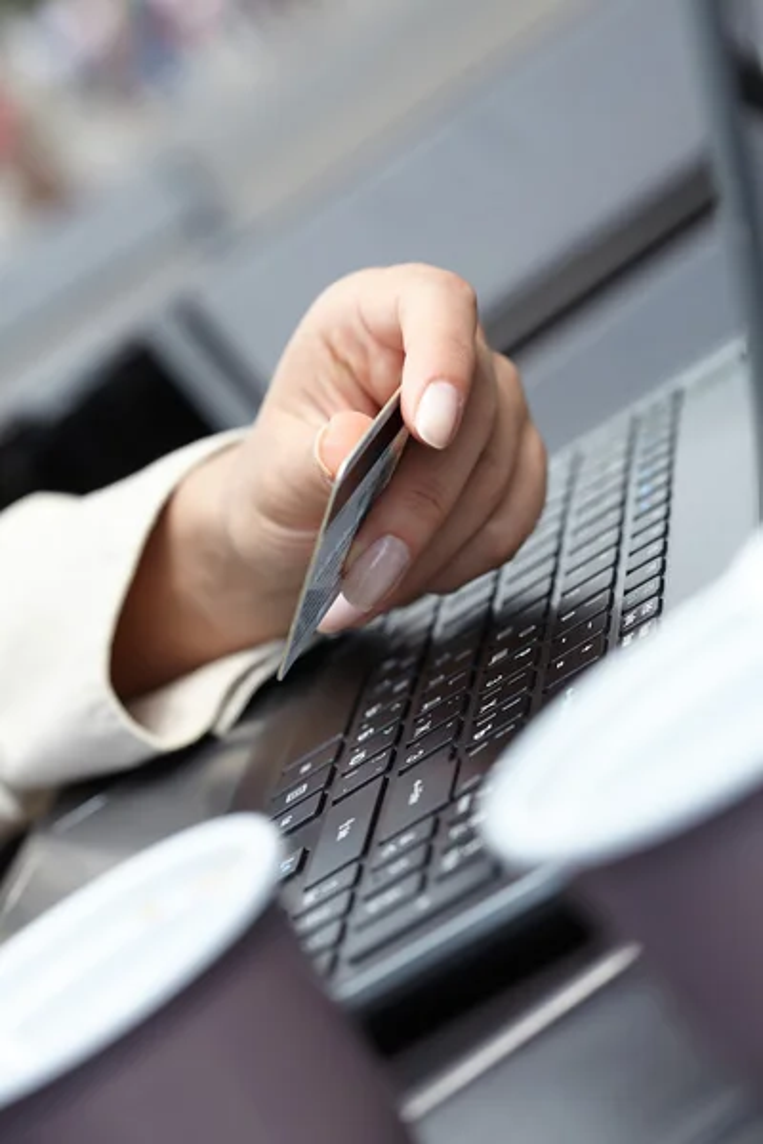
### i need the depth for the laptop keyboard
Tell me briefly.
Looks like 70.3 cm.

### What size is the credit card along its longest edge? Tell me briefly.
around 8.7 cm

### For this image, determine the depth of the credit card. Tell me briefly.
Close to 66.0 cm.

